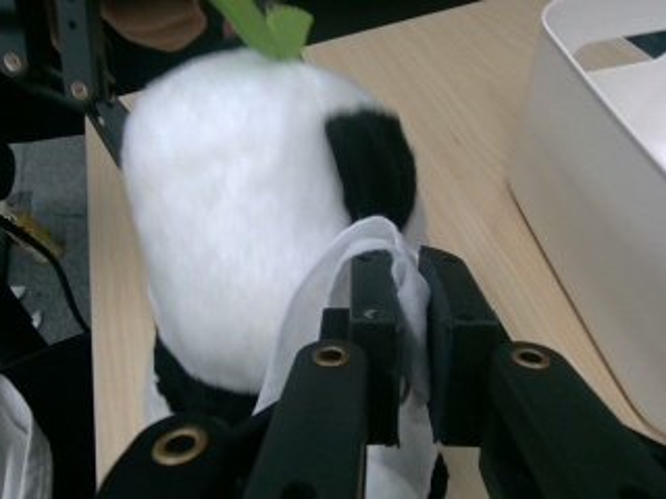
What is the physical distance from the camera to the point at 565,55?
25.1 cm

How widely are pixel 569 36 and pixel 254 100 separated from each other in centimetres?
26.0

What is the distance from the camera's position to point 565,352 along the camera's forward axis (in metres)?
0.30

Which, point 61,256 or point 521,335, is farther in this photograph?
point 61,256

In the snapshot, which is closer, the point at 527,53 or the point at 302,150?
the point at 302,150

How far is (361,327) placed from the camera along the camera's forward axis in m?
0.08

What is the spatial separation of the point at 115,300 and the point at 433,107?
348 millimetres

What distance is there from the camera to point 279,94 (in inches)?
5.78

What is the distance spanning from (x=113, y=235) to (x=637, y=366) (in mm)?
405

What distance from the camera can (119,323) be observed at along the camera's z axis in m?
0.35

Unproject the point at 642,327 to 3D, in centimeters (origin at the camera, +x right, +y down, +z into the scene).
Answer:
(17.2, 4.3, 24.0)

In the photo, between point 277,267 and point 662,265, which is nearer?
point 277,267

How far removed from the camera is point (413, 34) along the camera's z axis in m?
0.55

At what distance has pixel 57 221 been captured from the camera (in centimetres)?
134.6

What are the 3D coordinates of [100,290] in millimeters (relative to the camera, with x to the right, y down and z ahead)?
(-185, 33, 370)

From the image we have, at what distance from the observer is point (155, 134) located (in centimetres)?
14.9

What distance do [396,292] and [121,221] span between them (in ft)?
1.24

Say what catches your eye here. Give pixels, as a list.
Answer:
- white cloth (319, 302)
